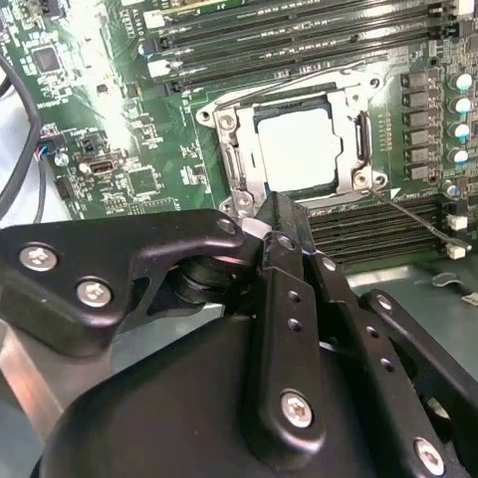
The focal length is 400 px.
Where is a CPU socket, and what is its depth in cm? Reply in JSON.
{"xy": [294, 138], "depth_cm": 21.9}
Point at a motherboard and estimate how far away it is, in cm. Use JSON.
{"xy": [179, 105], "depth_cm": 21.8}
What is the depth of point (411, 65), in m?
0.21
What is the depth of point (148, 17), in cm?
18.2
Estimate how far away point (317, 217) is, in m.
0.25
